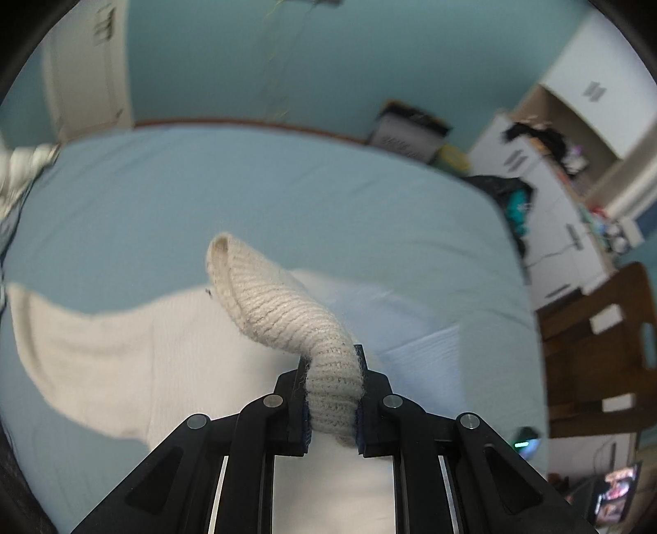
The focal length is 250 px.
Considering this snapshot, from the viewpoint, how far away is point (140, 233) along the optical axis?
34.9 centimetres

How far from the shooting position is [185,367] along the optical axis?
294mm

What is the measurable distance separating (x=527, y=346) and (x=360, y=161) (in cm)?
66.9

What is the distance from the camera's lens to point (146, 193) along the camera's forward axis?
38.3 cm

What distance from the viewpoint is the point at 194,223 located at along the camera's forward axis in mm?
389

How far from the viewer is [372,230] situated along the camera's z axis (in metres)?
0.501

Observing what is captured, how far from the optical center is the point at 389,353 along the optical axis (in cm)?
39.6

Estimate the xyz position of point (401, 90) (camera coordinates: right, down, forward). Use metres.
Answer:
(0.394, -1.067, 1.069)

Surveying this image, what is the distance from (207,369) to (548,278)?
1367 mm

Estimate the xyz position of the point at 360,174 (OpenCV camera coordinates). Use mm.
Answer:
(73, -262, 573)

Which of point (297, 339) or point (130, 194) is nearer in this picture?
point (297, 339)

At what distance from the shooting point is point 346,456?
0.294 metres

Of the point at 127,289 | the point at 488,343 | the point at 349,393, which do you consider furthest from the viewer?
the point at 488,343

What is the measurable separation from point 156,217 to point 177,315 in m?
0.196

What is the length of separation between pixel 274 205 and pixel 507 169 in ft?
4.643

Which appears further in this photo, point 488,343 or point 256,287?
point 488,343

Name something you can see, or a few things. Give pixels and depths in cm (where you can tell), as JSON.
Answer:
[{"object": "brown wooden chair", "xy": [596, 349]}, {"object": "dark box", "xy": [411, 132], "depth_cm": 120.8}, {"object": "cream ribbed cuff", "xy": [267, 296], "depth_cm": 10.4}, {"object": "white door", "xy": [86, 70]}, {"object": "pale blue bed sheet", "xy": [246, 185], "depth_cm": 45.8}]

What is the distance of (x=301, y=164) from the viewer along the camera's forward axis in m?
0.528
